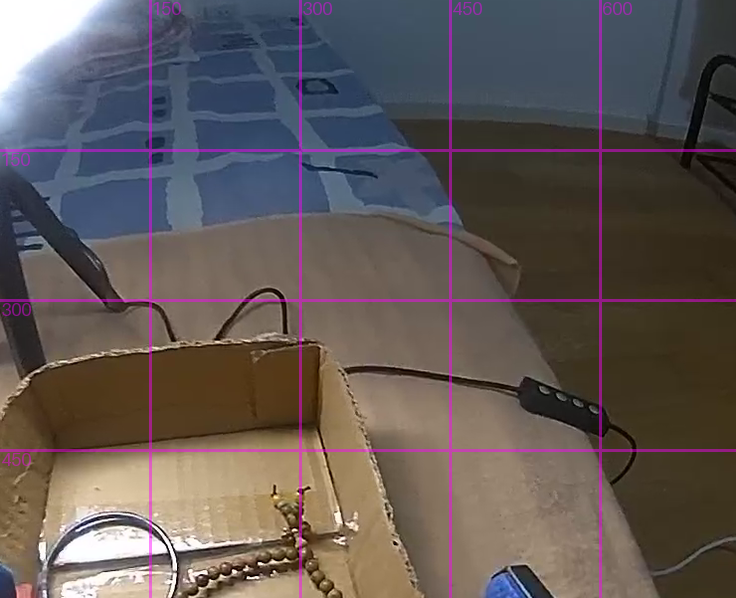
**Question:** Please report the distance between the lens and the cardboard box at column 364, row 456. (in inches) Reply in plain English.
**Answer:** Approximately 10.3 inches.

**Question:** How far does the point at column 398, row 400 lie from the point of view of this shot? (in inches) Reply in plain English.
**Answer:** Looks like 14.8 inches.

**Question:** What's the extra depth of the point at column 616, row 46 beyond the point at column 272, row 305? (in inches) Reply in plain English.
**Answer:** Something like 48.5 inches.

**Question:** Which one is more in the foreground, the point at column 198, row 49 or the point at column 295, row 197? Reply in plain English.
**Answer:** It looks like the point at column 295, row 197 is nearer.

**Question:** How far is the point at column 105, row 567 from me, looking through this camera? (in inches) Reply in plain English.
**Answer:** Approximately 10.1 inches.

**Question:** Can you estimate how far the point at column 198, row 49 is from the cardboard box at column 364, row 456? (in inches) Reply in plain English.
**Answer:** Straight line: 41.1 inches.

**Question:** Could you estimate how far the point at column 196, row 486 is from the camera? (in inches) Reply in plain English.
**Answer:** Maybe 11.9 inches.

